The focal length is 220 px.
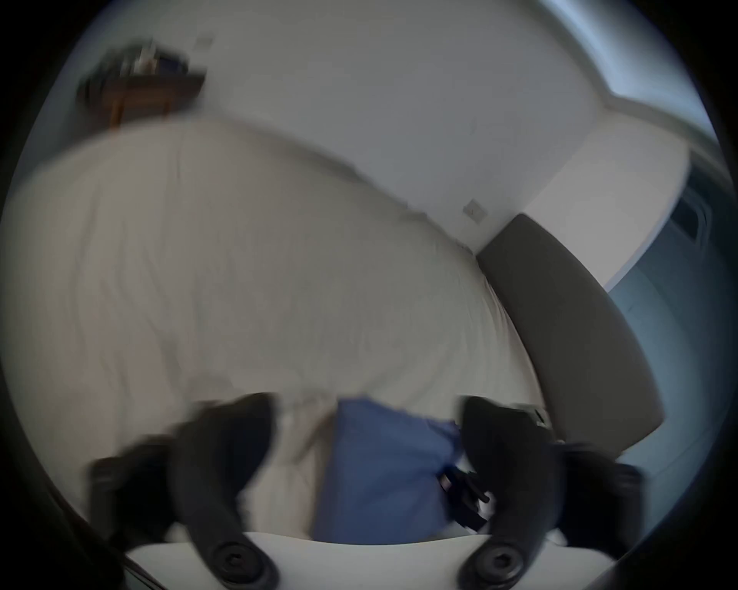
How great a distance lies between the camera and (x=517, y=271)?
1095mm

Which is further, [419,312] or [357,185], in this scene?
[357,185]

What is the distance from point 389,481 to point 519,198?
1.65m

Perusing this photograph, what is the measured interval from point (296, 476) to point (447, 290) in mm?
654

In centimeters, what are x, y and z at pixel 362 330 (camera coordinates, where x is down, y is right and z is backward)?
(5.5, -1.1, -35.2)

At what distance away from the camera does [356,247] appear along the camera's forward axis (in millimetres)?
506

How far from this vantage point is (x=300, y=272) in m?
0.35

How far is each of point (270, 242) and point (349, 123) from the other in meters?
1.03

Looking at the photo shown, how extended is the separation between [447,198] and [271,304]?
130.2 centimetres

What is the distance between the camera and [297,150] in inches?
30.02

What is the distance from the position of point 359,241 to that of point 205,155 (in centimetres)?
48.3

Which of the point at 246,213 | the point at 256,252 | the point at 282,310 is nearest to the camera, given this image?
the point at 282,310

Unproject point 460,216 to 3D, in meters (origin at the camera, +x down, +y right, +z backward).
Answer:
(-0.530, 0.603, -1.313)

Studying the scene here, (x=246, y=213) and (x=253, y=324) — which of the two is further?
(x=246, y=213)

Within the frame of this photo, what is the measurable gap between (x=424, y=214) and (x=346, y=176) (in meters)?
0.60

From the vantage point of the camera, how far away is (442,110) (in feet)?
2.84

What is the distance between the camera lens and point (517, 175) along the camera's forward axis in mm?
1064

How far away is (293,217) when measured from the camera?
1.419ft

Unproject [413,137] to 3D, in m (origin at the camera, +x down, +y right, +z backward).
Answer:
(-0.881, 0.244, -0.991)

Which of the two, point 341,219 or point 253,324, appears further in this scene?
point 341,219

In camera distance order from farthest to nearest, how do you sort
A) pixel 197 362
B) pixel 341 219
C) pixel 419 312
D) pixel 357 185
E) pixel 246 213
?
pixel 357 185, pixel 341 219, pixel 419 312, pixel 246 213, pixel 197 362

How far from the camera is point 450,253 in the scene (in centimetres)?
104.8

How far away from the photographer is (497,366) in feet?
1.94
